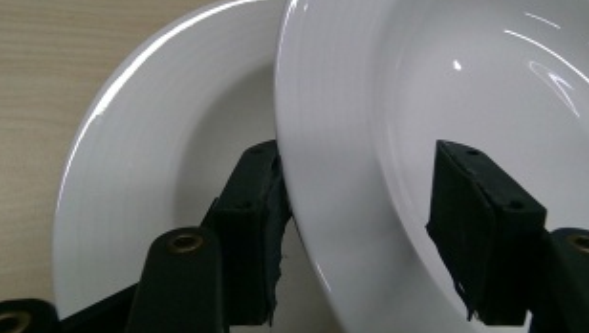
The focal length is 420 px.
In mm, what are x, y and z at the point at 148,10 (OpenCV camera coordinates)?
(-74, -79, 213)

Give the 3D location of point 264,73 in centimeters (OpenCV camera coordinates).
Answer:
(-1.2, -3.8, 16.9)

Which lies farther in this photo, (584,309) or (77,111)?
(77,111)

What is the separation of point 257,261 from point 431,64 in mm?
111

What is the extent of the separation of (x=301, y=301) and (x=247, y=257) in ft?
0.270

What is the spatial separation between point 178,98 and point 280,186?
0.234 ft

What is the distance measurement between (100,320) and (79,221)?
0.058 metres

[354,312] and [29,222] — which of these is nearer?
[354,312]

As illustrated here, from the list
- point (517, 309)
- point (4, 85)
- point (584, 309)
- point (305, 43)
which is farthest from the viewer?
point (4, 85)

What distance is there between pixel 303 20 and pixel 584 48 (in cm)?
14.2

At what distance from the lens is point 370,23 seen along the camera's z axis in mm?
113

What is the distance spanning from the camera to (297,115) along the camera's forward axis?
0.310 ft

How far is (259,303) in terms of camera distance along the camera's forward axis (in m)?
0.078

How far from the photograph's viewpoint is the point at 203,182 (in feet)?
0.485

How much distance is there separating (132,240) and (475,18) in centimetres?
14.8

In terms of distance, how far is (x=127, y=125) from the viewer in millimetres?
133

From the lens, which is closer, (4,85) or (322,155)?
(322,155)

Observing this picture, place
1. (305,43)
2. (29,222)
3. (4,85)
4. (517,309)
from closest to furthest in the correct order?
(517,309) → (305,43) → (29,222) → (4,85)

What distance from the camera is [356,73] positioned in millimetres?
104

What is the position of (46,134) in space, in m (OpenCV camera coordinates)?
(-0.097, -0.013, 0.169)

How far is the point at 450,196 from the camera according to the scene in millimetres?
88

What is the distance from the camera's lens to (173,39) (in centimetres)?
15.2

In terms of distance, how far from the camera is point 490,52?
16.3 centimetres
